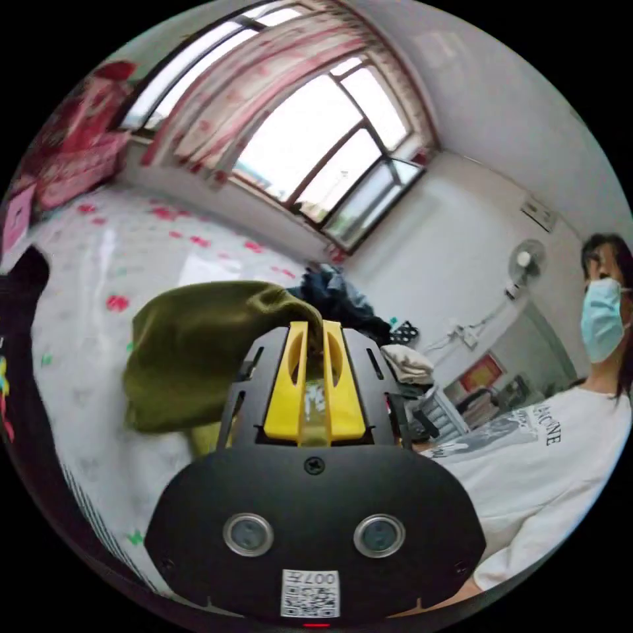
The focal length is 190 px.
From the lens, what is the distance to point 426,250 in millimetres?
1967

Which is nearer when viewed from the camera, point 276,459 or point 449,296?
point 276,459

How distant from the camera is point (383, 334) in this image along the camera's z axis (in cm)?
134.0

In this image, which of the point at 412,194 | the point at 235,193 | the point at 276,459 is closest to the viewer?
the point at 276,459

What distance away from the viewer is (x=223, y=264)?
101.2 cm

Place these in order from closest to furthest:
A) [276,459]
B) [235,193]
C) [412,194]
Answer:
[276,459]
[235,193]
[412,194]

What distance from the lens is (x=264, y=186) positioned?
5.545ft

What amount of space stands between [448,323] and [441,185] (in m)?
1.861

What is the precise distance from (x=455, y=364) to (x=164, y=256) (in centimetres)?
259.5

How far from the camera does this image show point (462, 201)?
63.59 inches

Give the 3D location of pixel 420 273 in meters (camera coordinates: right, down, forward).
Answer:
(1.229, -0.594, 2.013)

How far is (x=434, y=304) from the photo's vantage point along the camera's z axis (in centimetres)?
189.3

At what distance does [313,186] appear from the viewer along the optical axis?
1979mm

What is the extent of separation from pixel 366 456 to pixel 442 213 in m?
2.736

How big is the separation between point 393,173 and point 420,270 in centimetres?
152.3

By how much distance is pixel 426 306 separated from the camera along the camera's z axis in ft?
6.405

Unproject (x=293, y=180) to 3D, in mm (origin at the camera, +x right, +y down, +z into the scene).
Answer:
(-305, -1667, 1796)

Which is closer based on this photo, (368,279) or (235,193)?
(235,193)

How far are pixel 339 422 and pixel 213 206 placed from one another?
200.8 cm

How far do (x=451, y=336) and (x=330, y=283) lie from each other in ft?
5.398

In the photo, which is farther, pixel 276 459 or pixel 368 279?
pixel 368 279

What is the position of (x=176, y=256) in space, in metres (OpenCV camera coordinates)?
(-0.739, -0.342, 0.755)

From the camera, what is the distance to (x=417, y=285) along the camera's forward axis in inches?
80.17
